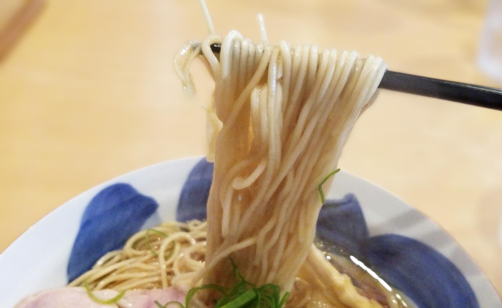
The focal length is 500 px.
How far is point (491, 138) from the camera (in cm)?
27.2
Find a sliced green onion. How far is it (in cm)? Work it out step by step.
Position in the image: (100, 300)
Edges: (85, 290), (118, 300)
Span in the image = sqrt((118 - 85)**2 + (300 - 290)**2) = 34 px
True span ~ 1.3 cm
Distance = focal length * true span / span in the image = 500 * 1.3 / 34 = 19.1 cm
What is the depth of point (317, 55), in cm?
14.6
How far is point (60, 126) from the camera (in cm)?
26.4
